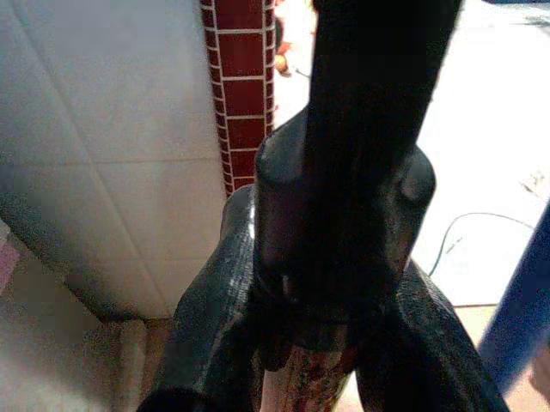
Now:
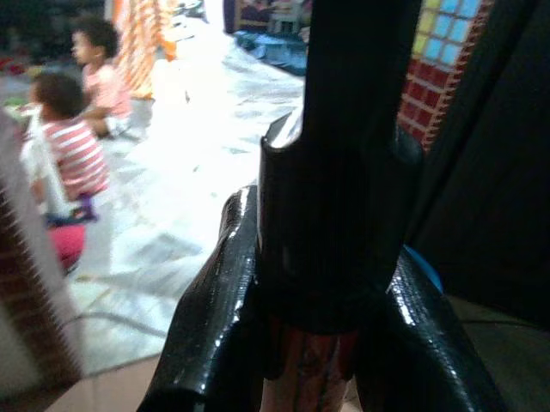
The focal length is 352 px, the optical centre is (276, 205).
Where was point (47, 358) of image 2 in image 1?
hidden
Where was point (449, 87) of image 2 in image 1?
out of view
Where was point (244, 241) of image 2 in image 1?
on the gripper
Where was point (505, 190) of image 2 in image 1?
out of view
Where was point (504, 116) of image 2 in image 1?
out of view
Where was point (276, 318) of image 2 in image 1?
on the gripper
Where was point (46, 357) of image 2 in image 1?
hidden
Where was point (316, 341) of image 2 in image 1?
on the gripper
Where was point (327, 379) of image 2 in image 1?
on the gripper
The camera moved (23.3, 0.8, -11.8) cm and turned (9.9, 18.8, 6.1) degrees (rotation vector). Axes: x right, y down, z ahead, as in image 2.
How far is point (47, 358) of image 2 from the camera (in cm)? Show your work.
Same point in image 1: hidden, so can't triangulate
Depth by eye: about 78.8 cm
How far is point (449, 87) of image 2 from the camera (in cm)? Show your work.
Same point in image 1: out of view, so can't triangulate
Depth by eye: about 81.7 cm
